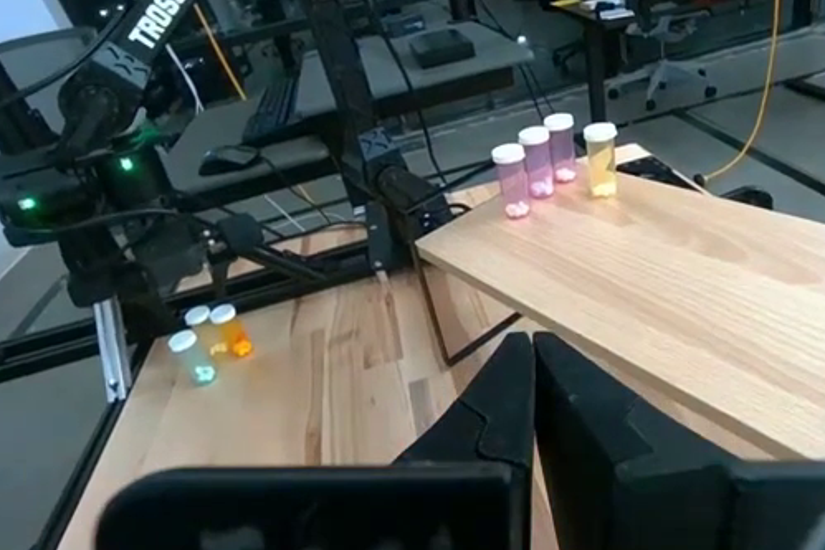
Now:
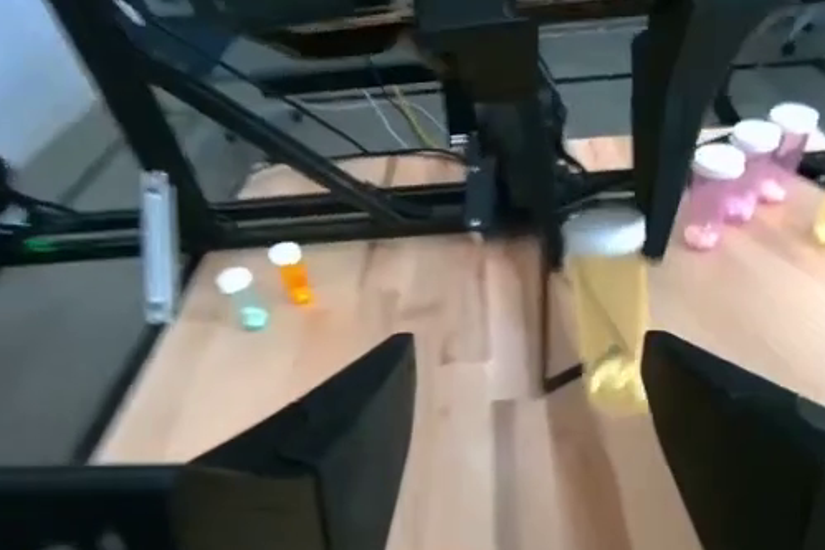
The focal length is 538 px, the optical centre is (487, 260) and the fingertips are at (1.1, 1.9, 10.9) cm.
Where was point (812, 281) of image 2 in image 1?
[592, 219]
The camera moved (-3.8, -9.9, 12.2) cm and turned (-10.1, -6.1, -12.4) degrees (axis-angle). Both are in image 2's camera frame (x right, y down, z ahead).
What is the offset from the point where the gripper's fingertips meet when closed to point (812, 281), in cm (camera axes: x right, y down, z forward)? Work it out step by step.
In image 1: (592, 219)
Lens distortion: small
Corrected for the turn = (592, 219) rotated by (10.1, 6.1, 12.4) degrees = (674, 151)
Parallax in x = 674 - 812 = -138 px
Pixels from centre = 674 - 487 = 187 px
Depth = (focal length × move right - pixels from centre × move ahead) / parallax = (538 × (-3.8) - 187 × 12.2) / (-138) = (-2044.4 - 2281.4) / (-138) = -4325.8 / (-138) = 31.3 cm
Right of the camera ≈ 19.1 cm
Down from the camera ≈ 1.2 cm
Offset = (right, down, depth) - fingertips = (19.1, 1.2, 31.3) - (1.1, 1.9, 10.9) = (18.0, -0.7, 20.4) cm
Between the fingers? no
